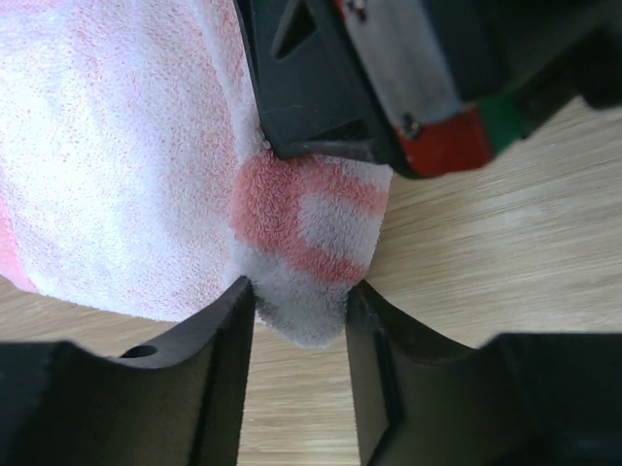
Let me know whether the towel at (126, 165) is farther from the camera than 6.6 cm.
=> yes
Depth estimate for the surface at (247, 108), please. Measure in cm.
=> I'd estimate 11.3 cm.
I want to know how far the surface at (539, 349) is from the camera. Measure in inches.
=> Maybe 1.4 in.
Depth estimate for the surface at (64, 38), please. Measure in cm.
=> That's 12.6 cm.
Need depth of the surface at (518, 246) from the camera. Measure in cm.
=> Depth: 12.5 cm.
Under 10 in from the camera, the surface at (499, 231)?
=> yes
